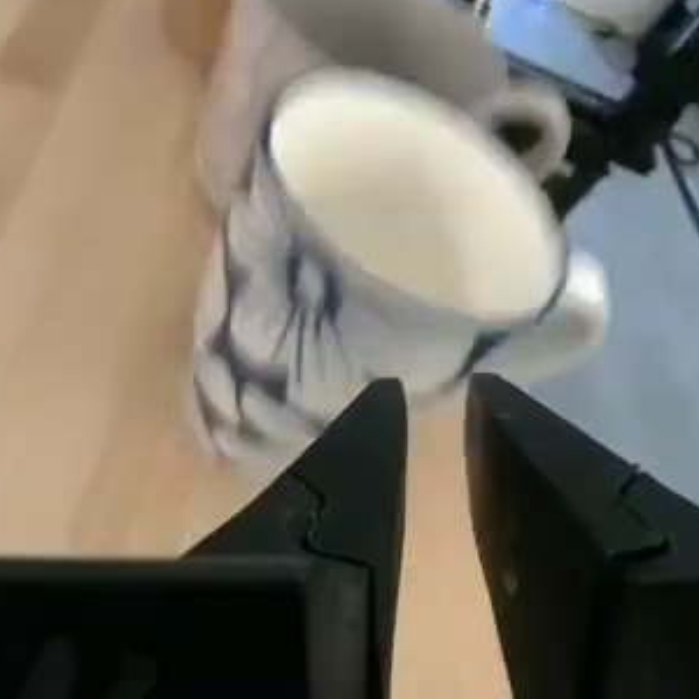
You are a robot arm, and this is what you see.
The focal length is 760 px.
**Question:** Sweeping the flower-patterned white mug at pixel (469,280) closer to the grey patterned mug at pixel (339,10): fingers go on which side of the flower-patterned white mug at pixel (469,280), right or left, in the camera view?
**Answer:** Right.

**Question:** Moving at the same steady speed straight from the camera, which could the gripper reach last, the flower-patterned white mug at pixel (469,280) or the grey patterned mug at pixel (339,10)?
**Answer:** The grey patterned mug.

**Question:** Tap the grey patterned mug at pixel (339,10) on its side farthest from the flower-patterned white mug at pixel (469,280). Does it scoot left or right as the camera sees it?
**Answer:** Right.

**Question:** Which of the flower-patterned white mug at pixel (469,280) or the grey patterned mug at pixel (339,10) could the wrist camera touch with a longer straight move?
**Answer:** The grey patterned mug.

